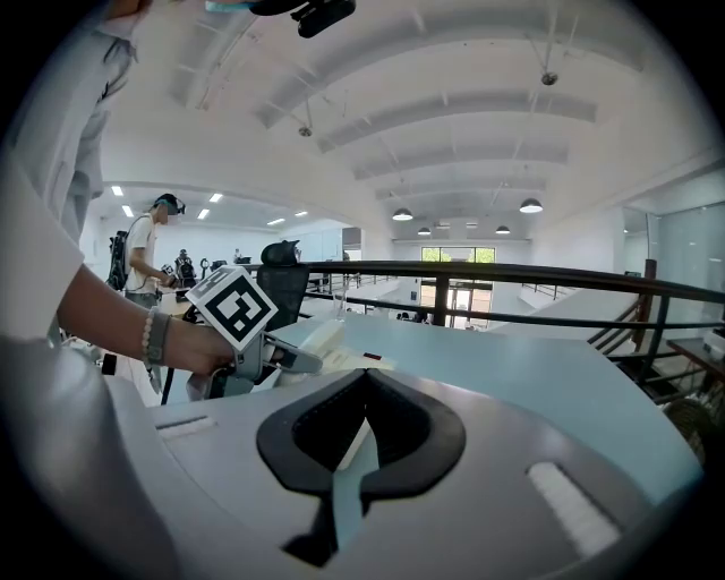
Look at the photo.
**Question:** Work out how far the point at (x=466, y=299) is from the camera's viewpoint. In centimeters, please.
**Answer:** 680.8cm.

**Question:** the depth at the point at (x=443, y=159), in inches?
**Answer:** Looks like 133.0in.

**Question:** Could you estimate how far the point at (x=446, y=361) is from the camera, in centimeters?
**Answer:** About 42.6cm.

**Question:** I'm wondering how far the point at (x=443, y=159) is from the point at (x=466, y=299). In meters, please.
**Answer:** ~5.627m

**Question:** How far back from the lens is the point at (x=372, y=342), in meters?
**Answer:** It's roughly 0.560m from the lens.

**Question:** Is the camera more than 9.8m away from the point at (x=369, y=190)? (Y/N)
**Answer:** N

